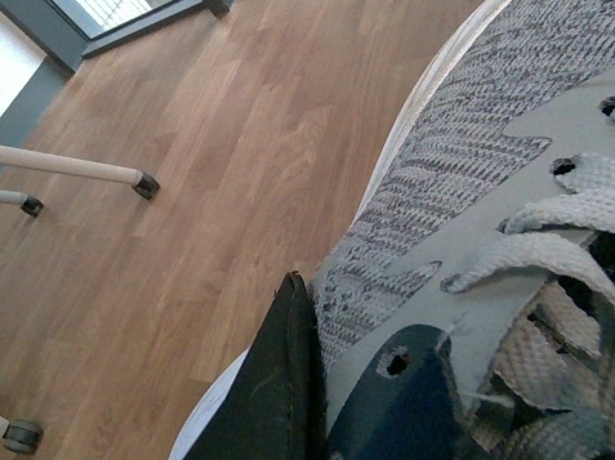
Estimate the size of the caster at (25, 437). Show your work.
Actual size ≈ 5.7 cm
Opposite edges: (6, 431), (39, 442)
Apparent size = sqrt((39 - 6)^2 + (442 - 431)^2) = 35 px
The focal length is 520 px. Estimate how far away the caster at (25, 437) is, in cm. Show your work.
Distance = focal length * actual size / apparent size = 520 * 5.7 / 35 = 84.7 cm
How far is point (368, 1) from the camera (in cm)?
108.7
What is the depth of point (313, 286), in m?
0.095
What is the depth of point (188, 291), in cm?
86.3
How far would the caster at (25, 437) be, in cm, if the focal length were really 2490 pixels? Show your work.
Distance = focal length * actual size / apparent size = 2490 * 5.7 / 35 = 405.5 cm
